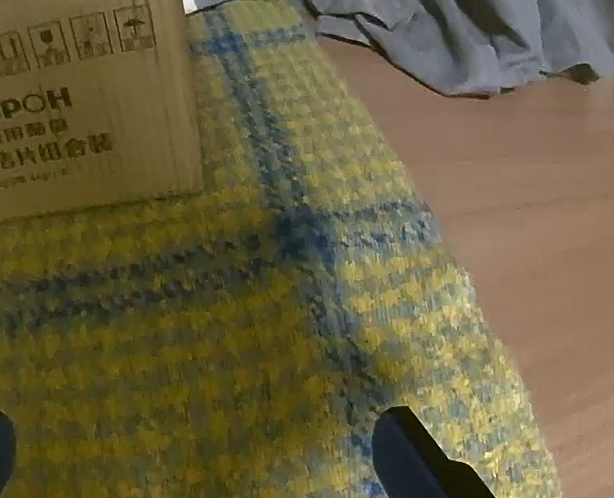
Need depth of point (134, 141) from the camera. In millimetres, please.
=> The depth is 258 millimetres.
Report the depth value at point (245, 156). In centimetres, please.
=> Maybe 33.1 centimetres.
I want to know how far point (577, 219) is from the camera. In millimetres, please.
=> Maybe 329 millimetres.
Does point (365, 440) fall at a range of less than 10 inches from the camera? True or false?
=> true
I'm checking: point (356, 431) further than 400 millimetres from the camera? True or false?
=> false
